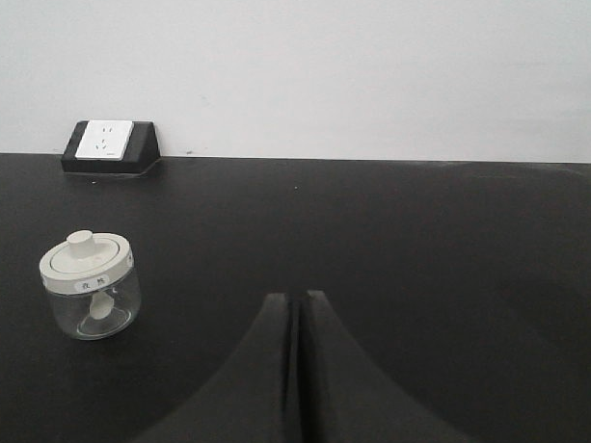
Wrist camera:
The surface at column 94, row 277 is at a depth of 16.7in.
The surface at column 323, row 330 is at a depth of 3.9in.
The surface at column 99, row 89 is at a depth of 34.1in.
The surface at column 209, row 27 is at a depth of 30.8in.
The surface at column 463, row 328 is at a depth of 18.3in.
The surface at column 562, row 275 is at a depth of 21.1in.
